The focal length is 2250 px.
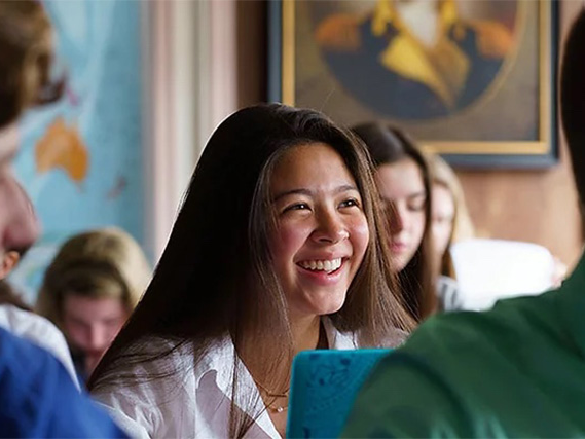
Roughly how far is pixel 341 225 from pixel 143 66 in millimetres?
5359

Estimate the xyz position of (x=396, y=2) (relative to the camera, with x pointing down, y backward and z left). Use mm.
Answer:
(-968, -10053, -464)

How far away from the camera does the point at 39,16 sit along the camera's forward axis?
1783 mm

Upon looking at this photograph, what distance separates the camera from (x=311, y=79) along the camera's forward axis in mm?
9914

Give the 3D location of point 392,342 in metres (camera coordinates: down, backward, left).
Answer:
(0.23, -4.26, -0.19)

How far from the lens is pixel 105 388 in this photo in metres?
3.74

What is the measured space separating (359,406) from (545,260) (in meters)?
7.49

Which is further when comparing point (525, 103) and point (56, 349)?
point (525, 103)

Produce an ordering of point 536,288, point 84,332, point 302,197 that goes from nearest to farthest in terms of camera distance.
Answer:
point 302,197 → point 84,332 → point 536,288

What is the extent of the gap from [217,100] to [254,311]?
5575 mm

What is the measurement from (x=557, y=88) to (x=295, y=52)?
7487 mm

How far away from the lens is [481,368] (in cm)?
219

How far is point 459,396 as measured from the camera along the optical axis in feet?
6.99

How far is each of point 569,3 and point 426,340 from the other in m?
8.08

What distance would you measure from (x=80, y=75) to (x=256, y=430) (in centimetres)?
554

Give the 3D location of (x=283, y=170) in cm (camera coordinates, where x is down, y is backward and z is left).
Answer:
(-9, -407, 2)

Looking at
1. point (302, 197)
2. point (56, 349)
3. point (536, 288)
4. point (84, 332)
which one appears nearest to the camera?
point (302, 197)

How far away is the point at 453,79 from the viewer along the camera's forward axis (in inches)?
396

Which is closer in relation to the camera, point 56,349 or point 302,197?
point 302,197

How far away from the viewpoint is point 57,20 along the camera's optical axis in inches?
355

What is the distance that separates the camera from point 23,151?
8989 millimetres

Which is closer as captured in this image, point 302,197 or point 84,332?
point 302,197

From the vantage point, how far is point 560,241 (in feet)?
33.7
